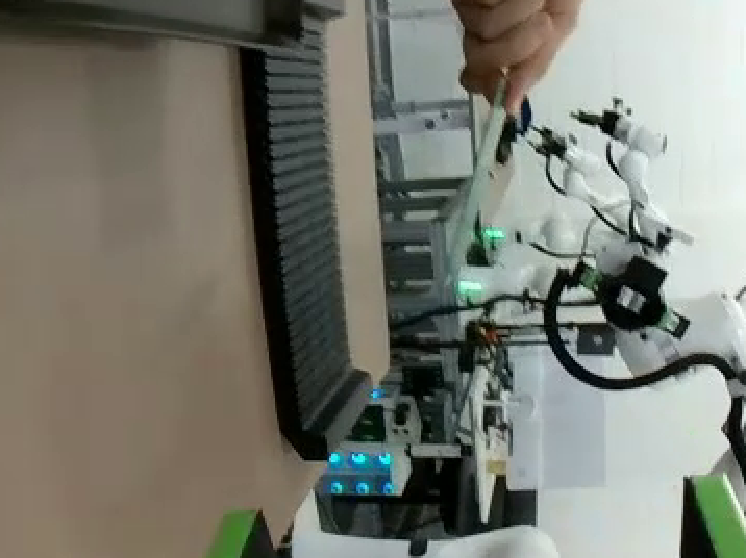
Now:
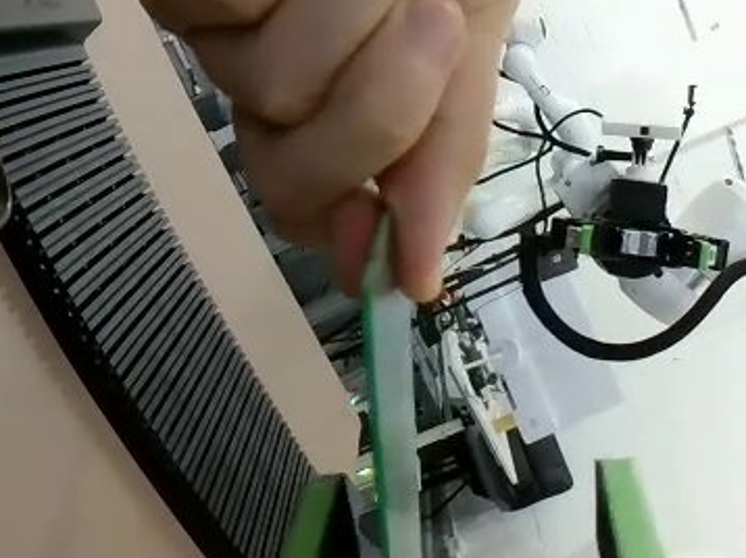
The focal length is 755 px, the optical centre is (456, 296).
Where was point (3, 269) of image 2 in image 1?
[239, 134]
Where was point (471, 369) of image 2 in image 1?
[488, 407]
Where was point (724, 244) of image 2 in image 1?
[685, 321]
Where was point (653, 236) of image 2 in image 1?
[642, 299]
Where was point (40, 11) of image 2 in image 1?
out of view
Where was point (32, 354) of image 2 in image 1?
[236, 188]
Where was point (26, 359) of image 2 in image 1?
[232, 188]
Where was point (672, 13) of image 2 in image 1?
out of view
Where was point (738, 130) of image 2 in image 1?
out of view
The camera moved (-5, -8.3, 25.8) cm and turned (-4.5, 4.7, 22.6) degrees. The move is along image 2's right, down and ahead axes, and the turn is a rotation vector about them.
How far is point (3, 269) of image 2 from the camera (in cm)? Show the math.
In image 1: (239, 134)
Lens distortion: too large to triangulate
Estimated depth: about 36.2 cm
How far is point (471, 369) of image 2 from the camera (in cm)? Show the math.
In image 1: (488, 407)
Lens distortion: small
Without the rotation = (488, 407) rotated by (4.5, -4.7, -22.6) degrees = (456, 340)
Shift in y = 340 - 369 = -29 px
Pixels from centre = 340 - 296 = 44 px
Depth = (focal length * move down - pixels from centre * move ahead) / shift = (755 * (-8.3) - 44 * 25.8) / (-29) = (-6266.5 - 1135.2) / (-29) = -7401.7 / (-29) = 255.2 cm
